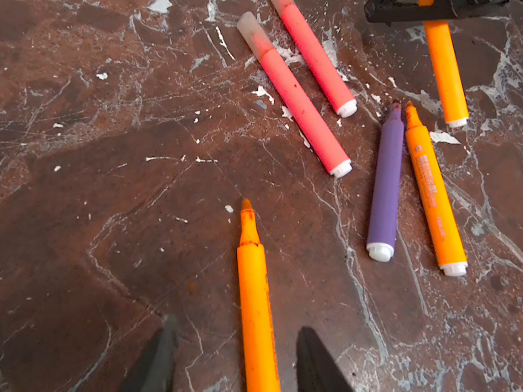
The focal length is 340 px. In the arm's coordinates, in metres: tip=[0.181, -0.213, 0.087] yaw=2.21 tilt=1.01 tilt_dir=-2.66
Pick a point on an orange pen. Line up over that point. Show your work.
Orange pen: at (433, 195)
Going straight down, the gripper lands at: (189, 356)
Offset right in the image ≈ 0.157 m
Offset up in the image ≈ 0.089 m
Image right, in the arm's axes = (cos(yaw), sin(yaw)) = (cos(2.21), sin(2.21)) = (-0.597, 0.803)
Image up, in the arm's axes = (-sin(yaw), cos(yaw)) = (-0.803, -0.597)
Move = offset right · image right + offset up · image up = 0.157 · (-0.597, 0.803) + 0.089 · (-0.803, -0.597) = (-0.165, 0.073) m
New position = tip + move = (0.181, -0.213) + (-0.165, 0.073) = (0.016, -0.140) m
Length of the move = √((-0.165)² + 0.073²) = 0.180 m
Lined up before the move (within 0.02 m)? 0.180 ≥ 0.02, so no
